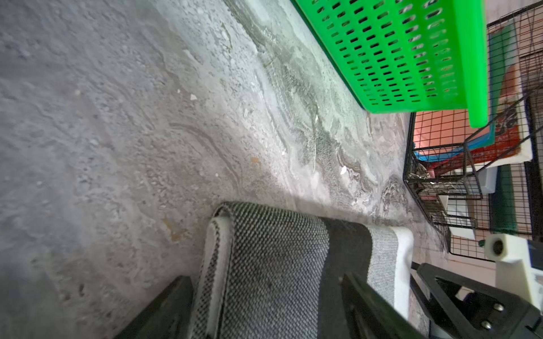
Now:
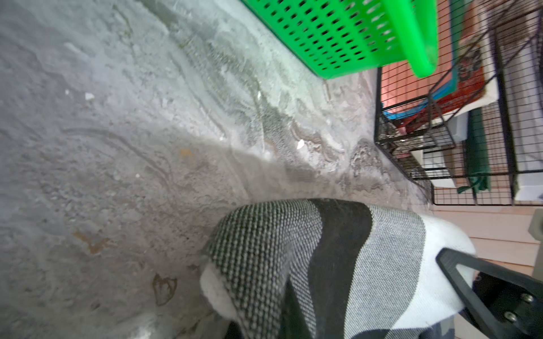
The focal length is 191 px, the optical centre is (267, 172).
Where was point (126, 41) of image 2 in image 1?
[226, 54]
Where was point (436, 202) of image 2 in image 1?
[452, 252]
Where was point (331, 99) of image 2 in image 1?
[372, 132]
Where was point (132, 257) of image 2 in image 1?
[201, 252]
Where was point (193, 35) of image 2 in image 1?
[274, 57]
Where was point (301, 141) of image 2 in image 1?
[344, 168]
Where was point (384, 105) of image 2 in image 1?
[416, 146]
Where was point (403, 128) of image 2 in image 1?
[432, 171]
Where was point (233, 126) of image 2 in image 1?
[293, 143]
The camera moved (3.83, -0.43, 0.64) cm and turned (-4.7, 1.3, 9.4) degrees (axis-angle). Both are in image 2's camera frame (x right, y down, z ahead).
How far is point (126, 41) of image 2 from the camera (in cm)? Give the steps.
Match in image 1: (226, 54)
Lens distortion: small, but non-square pixels can throw off triangulation
Depth ≈ 10.4 cm
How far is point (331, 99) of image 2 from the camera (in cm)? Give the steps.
Match in image 1: (372, 132)
Lens distortion: small
Corrected for the turn = (372, 132) rotated by (4.7, -1.3, -9.4) degrees = (360, 99)
Parallax in x = 360 − 331 = 29 px
Pixels from centre = 360 − 267 = 93 px
Depth = (focal length × move right − pixels from centre × move ahead) / parallax = (191 × 3.83 − 93 × 0.64) / 29 = (731.53 − 59.52) / 29 = 672.01 / 29 = 23.2 cm
